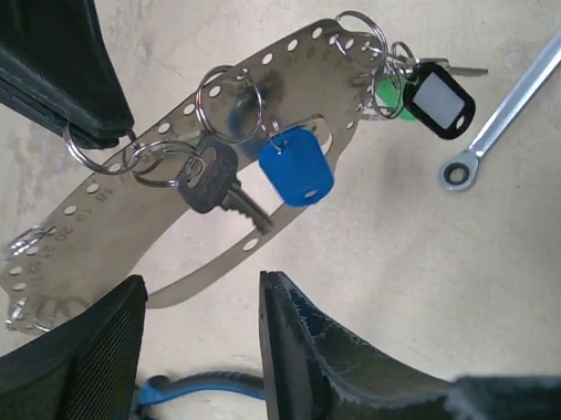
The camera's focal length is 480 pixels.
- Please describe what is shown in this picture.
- The picture shows a flat, perforated metal plate with keys, rings and coloured tags attached, surrounded by black gripper fingers, with a wrench and a blue and dark tool on a pale surface.
- the wrench at x=538, y=75 or the blue tag at x=295, y=166 nearer to camera
- the blue tag
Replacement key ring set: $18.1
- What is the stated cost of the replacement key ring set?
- The replacement key ring set costs $18.1.
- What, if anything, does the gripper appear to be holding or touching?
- Apparently a metal key ring
- How wide must the gripper open to fit around the blue tag at x=295, y=166?
- 2.1 centimeters
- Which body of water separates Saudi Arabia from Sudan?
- The Red Sea separates Saudi Arabia from Sudan.
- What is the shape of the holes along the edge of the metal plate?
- The holes are round.
